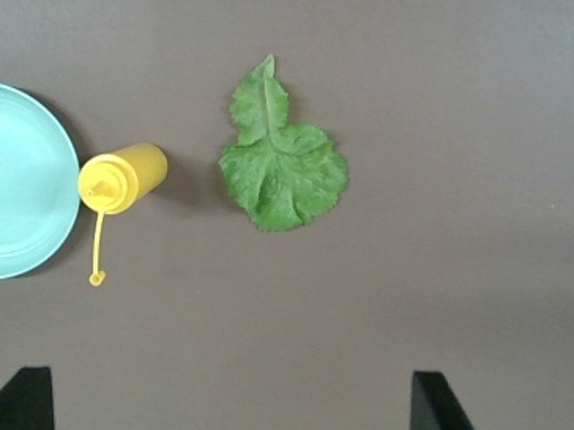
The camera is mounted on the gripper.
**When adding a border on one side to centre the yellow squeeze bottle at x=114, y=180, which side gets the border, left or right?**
left

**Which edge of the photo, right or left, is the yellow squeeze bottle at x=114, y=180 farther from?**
right

